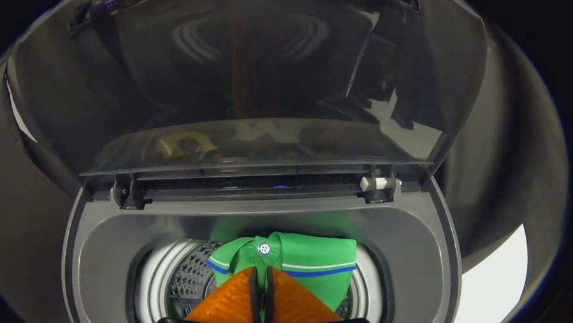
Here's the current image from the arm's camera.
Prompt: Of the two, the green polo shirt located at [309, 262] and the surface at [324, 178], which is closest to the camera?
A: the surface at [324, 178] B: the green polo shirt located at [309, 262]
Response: B

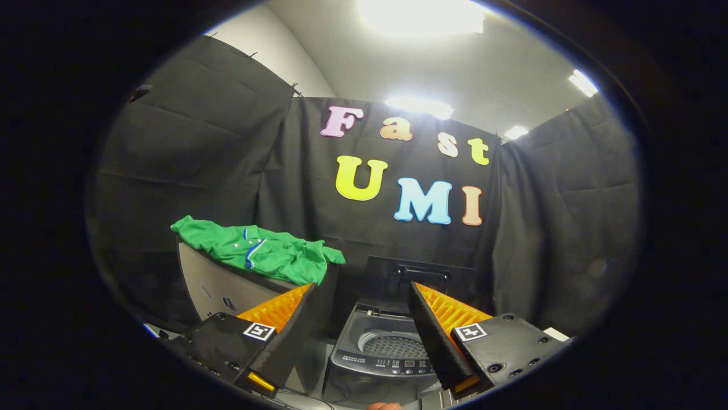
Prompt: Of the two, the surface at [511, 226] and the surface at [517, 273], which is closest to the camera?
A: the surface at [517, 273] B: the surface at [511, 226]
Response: A

